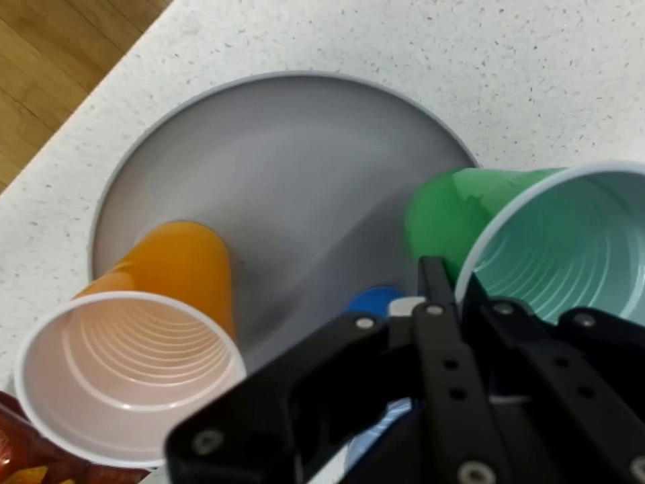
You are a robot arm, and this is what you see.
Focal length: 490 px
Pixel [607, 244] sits 0.187 meters from the camera.
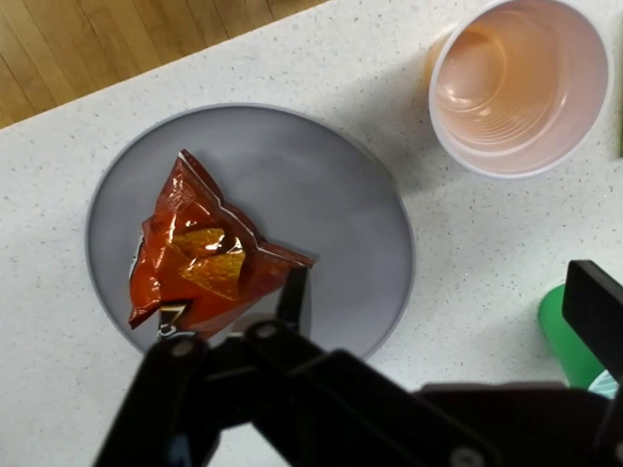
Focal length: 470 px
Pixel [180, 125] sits 0.355 meters from the camera.
